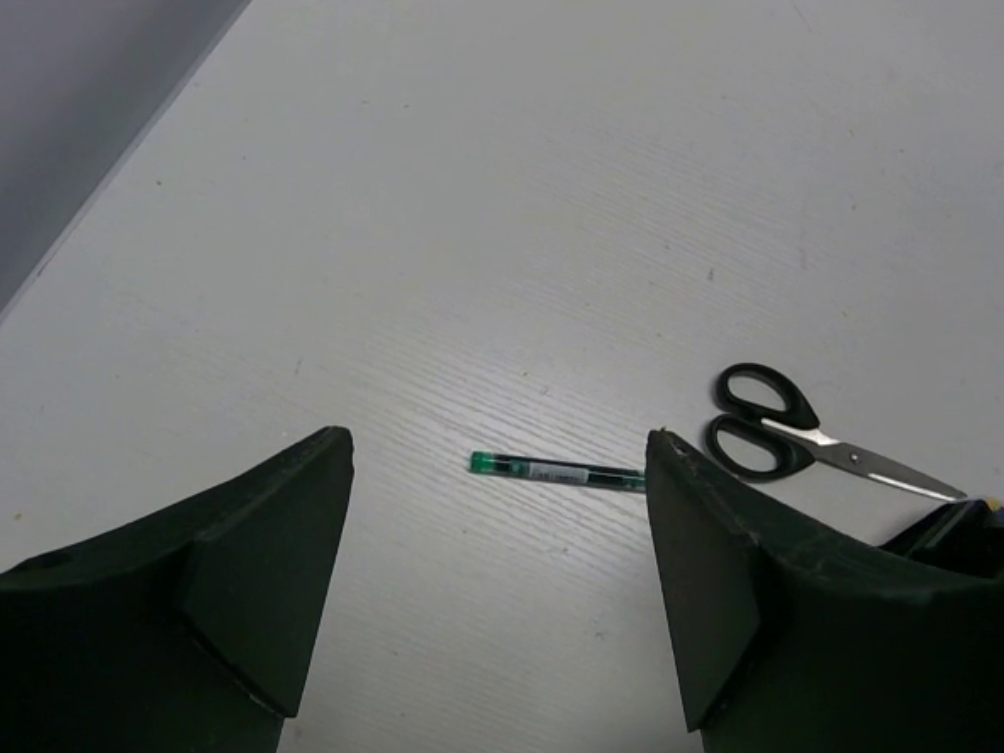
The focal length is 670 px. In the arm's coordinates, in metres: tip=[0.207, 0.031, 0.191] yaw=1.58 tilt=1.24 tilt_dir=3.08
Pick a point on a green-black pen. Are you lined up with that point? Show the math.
Green-black pen: pixel (485, 463)
Going straight down, the gripper lands at: (435, 532)
Error right in the picture: about 0.023 m
Error up in the picture: about 0.033 m
Picture right, in the arm's axes = (cos(yaw), sin(yaw)) = (cos(1.58), sin(1.58)) = (-0.009, 1.000)
Picture up, in the arm's axes = (-sin(yaw), cos(yaw)) = (-1.000, -0.009)
Move = error right * picture right + error up * picture up = 0.023 * (-0.009, 1.000) + 0.033 * (-1.000, -0.009) = (-0.033, 0.023) m
Goal = tip + move = (0.207, 0.031) + (-0.033, 0.023) = (0.174, 0.054) m
Distance to move = sqrt((-0.033)^2 + 0.023^2) = 0.040 m
Lined up (within 0.02 m)? 0.040 >= 0.02, so no
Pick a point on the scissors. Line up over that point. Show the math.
Scissors: pixel (787, 433)
Going straight down, the gripper lands at: (435, 532)
Error right in the picture: about 0.189 m
Error up in the picture: about 0.056 m
Picture right, in the arm's axes = (cos(yaw), sin(yaw)) = (cos(1.58), sin(1.58)) = (-0.009, 1.000)
Picture up, in the arm's axes = (-sin(yaw), cos(yaw)) = (-1.000, -0.009)
Move = error right * picture right + error up * picture up = 0.189 * (-0.009, 1.000) + 0.056 * (-1.000, -0.009) = (-0.058, 0.188) m
Goal = tip + move = (0.207, 0.031) + (-0.058, 0.188) = (0.149, 0.219) m
Distance to move = sqrt((-0.058)^2 + 0.188^2) = 0.197 m
Lined up to begin with (within 0.02 m)? 0.197 >= 0.02, so no
